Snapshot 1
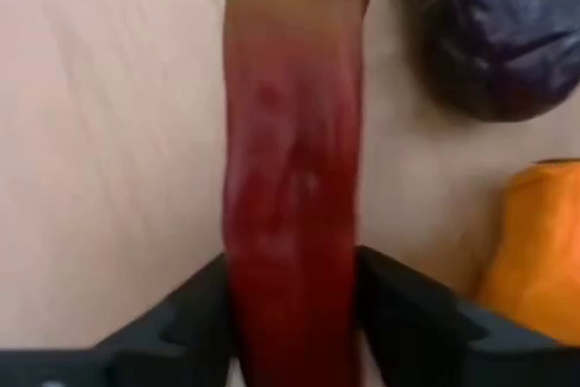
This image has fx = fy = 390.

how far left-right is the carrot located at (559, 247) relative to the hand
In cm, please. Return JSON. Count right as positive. {"right_cm": 5.0}
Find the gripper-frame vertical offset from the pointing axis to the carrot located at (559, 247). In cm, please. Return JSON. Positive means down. {"down_cm": -1.9}
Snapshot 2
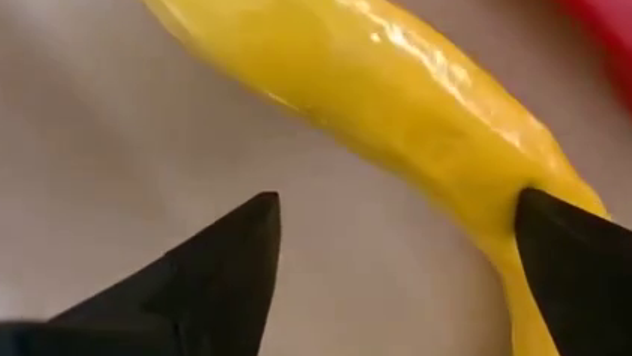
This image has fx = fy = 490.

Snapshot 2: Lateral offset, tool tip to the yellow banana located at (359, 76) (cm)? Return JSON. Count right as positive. {"right_cm": -1.0}
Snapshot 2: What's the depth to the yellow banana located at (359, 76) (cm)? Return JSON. {"value_cm": 10.9}
